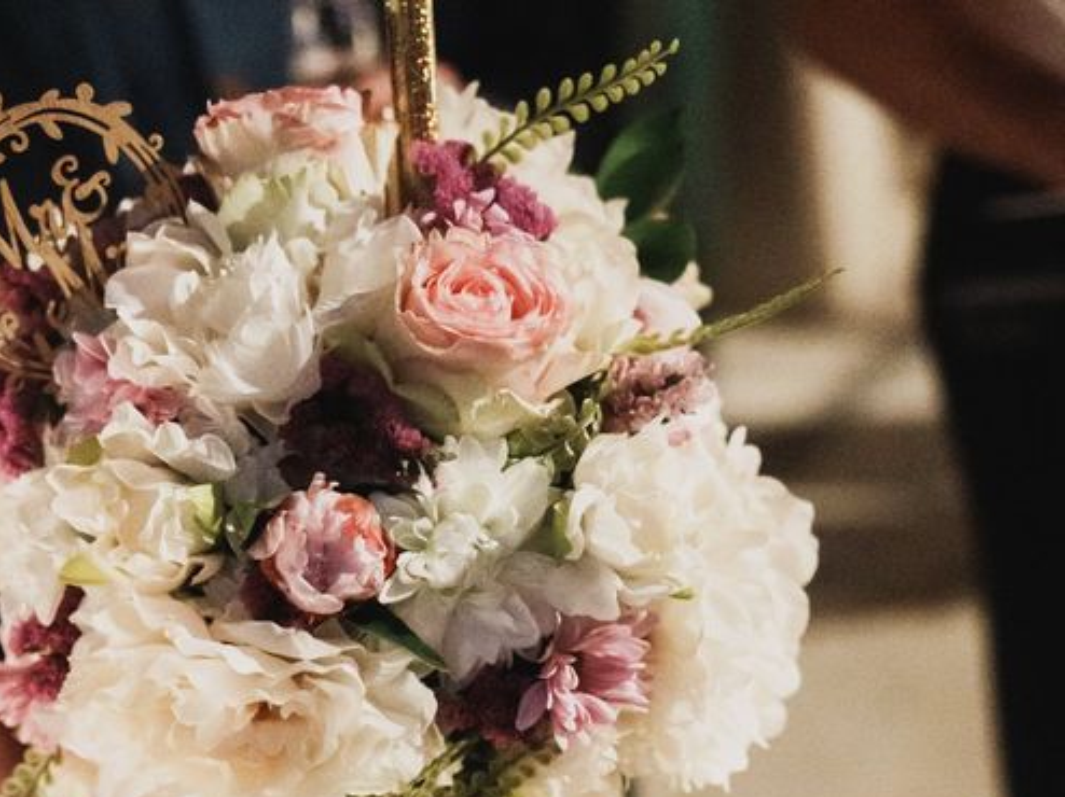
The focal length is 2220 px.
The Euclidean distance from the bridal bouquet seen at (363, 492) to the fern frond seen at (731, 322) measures 11 centimeters.
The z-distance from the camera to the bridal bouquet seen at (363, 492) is 60 centimeters.
